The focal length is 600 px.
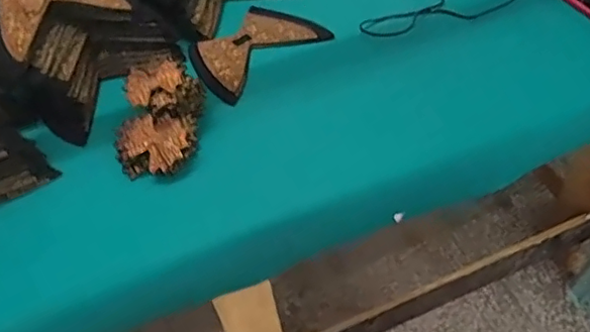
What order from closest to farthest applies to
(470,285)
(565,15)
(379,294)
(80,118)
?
(80,118)
(565,15)
(470,285)
(379,294)

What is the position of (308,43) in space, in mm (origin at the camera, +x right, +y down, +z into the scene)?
(24, -193, 936)

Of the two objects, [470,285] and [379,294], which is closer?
[470,285]

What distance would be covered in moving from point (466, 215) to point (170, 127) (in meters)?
0.993

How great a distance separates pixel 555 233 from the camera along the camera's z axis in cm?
122.7

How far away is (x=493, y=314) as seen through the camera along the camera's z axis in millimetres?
1384

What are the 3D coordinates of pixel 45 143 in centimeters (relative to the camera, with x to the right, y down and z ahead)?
(-33.4, -3.1, 82.7)

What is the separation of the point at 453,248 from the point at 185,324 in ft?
2.249

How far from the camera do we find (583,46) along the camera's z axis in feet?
3.342

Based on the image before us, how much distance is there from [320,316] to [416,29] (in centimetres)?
78.0

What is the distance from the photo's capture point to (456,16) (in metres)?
0.951

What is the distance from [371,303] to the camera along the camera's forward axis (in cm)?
146.7

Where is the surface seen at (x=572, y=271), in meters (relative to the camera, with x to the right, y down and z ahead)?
(0.670, 0.255, 1.413)

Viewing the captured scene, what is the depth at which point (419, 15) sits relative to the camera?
0.949 m

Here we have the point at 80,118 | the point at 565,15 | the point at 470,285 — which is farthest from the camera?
the point at 470,285

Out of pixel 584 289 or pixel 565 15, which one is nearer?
pixel 565 15

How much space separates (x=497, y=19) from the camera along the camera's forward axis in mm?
980

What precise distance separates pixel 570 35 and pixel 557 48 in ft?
0.121

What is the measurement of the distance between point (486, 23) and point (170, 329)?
3.318 ft

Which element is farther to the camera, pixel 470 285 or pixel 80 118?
pixel 470 285

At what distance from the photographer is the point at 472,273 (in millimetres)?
1266

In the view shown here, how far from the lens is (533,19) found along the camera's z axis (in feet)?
3.234

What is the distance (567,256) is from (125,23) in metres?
1.127
